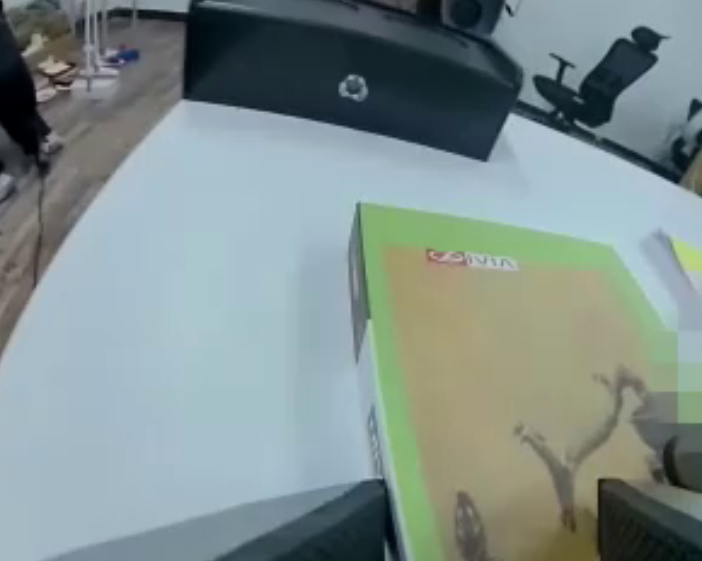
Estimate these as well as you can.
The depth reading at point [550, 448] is 10 centimeters.
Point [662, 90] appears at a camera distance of 245 centimeters.
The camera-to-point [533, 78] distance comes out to 228 centimeters.
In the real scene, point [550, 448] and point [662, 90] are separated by 414 centimeters, point to point.
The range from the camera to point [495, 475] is 9 centimeters.
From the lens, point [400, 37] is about 24 centimeters away.
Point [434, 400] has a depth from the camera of 10 centimeters.
